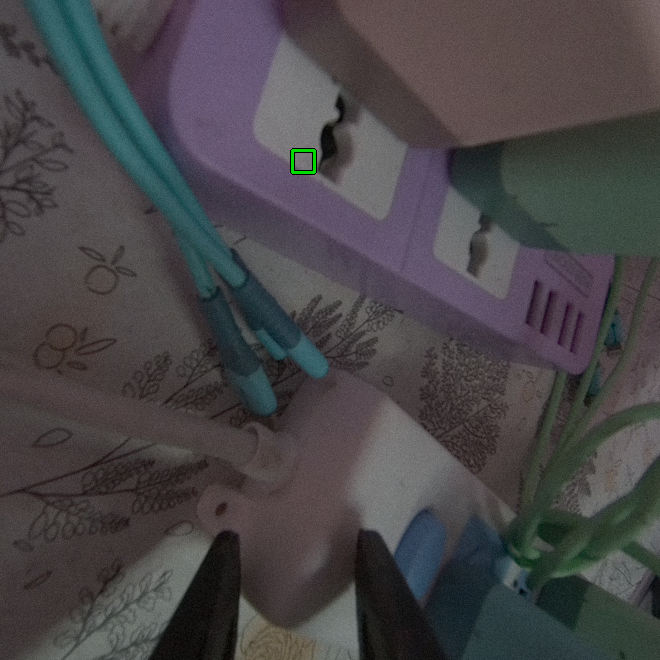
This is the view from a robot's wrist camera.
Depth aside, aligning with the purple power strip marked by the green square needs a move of 0.002 m to the right and 0.073 m up.
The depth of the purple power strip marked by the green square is 0.078 m.
